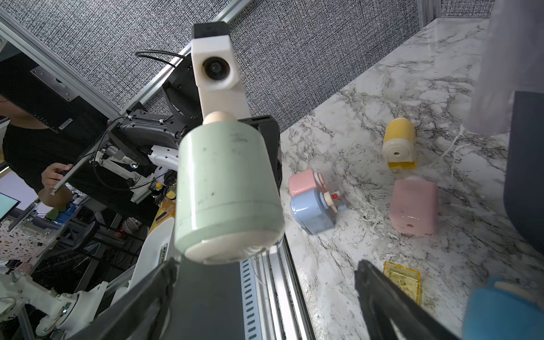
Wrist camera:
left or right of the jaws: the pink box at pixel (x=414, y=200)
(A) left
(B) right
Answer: B
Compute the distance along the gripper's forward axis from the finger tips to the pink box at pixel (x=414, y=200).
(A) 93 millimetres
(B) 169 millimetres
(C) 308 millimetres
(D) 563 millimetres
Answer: B
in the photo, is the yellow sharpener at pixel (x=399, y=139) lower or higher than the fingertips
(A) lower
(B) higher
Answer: B
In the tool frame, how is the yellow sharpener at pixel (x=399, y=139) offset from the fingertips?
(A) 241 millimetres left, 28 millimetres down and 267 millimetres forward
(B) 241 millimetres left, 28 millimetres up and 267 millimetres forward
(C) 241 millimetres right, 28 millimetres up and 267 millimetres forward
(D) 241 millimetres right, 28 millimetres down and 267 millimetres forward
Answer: D
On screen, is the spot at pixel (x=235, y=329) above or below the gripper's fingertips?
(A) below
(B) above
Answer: A
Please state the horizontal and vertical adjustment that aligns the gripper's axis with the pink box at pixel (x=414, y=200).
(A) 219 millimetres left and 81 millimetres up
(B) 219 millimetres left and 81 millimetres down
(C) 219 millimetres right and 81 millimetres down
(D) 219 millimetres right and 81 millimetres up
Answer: C
